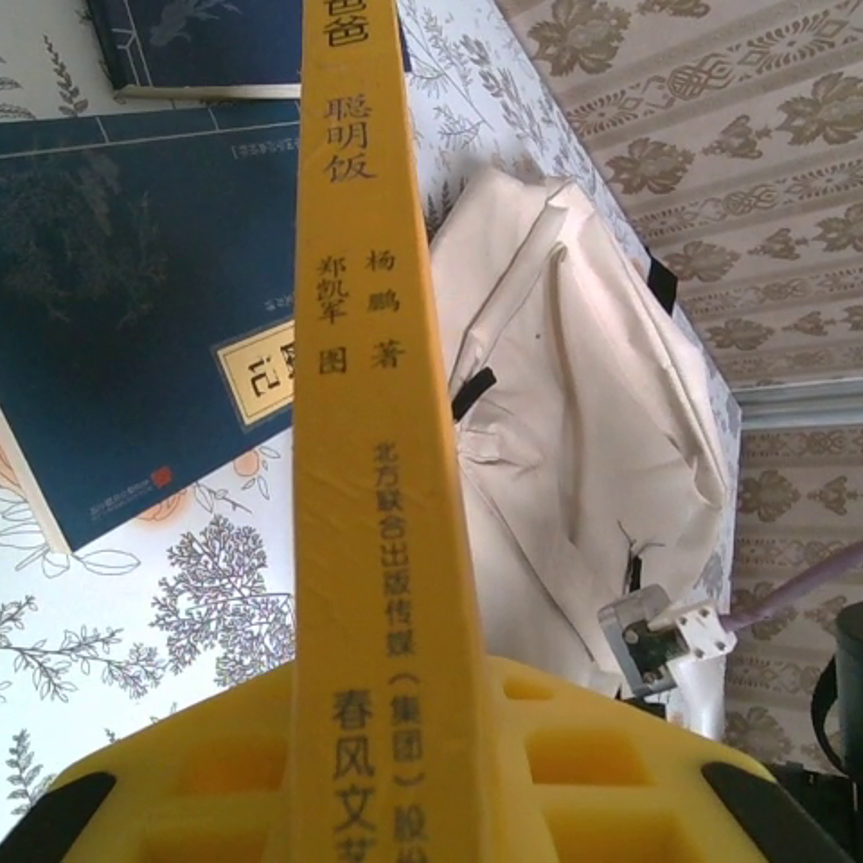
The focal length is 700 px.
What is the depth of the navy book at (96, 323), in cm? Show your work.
Actual size ≈ 13.4 cm
Endpoints: (80, 119), (113, 528)
Size in pixels = √((113 − 80)² + (528 − 119)²) = 410 px
Distance from the camera = focal length × actual size ÷ size in pixels = 700 × 13.4 ÷ 410 = 22.9 cm
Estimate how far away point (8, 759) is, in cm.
20.8
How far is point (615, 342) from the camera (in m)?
0.46
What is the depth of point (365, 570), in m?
0.06
